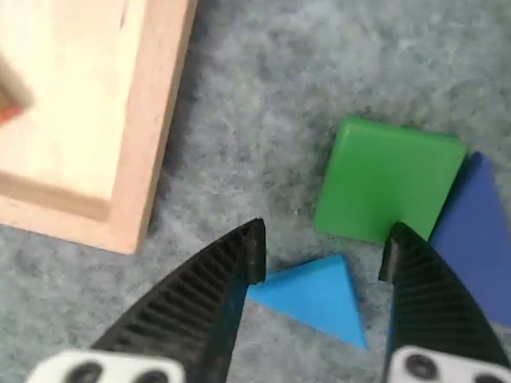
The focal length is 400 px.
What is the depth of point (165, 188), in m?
0.126
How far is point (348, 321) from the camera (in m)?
0.134
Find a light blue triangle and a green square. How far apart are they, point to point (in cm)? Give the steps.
Light blue triangle: at (317, 294), depth ~ 13.1 cm
Green square: at (388, 179), depth ~ 11.3 cm
Gap in the image plane ~ 4.2 cm
Depth gap = 13.1 - 11.3 = 1.8 cm
Total distance = sqrt(gap in the image plane**2 + depth gap**2) = sqrt(4.2**2 + 1.8**2) = 4.6 cm
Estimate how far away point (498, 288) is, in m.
0.127
